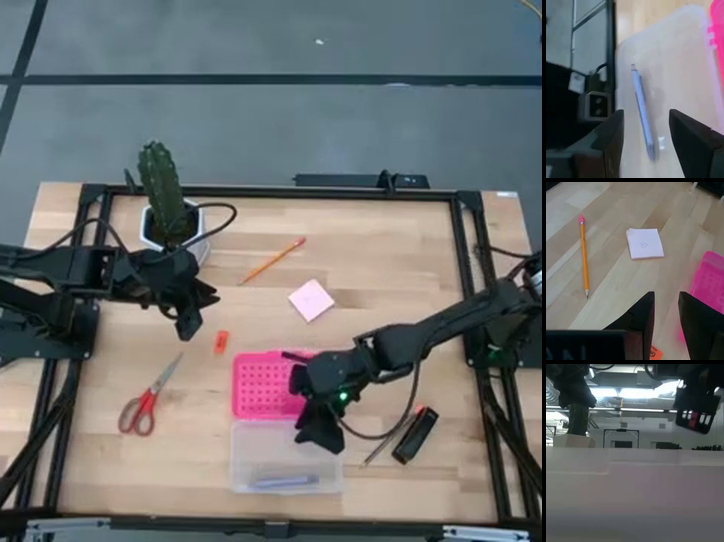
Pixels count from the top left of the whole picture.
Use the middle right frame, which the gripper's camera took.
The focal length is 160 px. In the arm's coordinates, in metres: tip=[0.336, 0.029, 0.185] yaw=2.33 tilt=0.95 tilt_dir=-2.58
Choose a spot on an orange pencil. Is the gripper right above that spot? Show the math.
Orange pencil: at (583, 256)
Where the gripper would land: (628, 343)
Gap right in the image: about -0.102 m
Gap up in the image: about 0.156 m
Image right, in the arm's axes = (cos(yaw), sin(yaw)) = (cos(2.33), sin(2.33)) = (-0.688, 0.725)
Image up, in the arm's axes = (-sin(yaw), cos(yaw)) = (-0.725, -0.688)
Move = gap right * image right + gap up * image up = -0.102 * (-0.688, 0.725) + 0.156 * (-0.725, -0.688) = (-0.043, -0.181) m
New position = tip + move = (0.336, 0.029) + (-0.043, -0.181) = (0.293, -0.152) m
Distance to move = sqrt((-0.043)^2 + (-0.181)^2) = 0.186 m
Lined up (within 0.02 m)? 0.186 >= 0.02, so no
